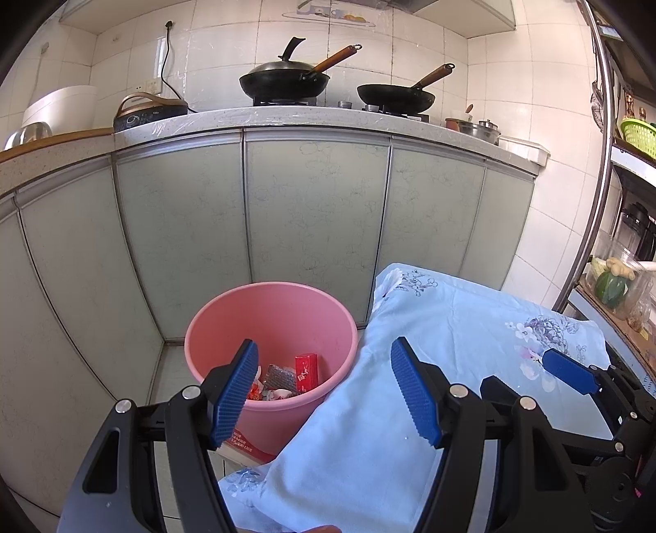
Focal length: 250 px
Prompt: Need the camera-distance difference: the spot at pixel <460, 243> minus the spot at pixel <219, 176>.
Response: roughly 29.7cm

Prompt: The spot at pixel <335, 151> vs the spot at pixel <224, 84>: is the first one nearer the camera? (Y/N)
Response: Y

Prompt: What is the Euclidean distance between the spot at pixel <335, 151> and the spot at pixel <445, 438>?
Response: roughly 66.3cm

